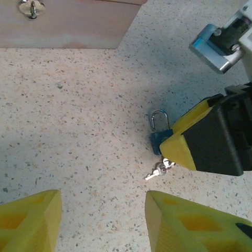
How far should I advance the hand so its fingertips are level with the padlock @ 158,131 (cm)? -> 14.8cm
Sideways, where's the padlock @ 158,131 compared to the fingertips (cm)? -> Right 6.6cm
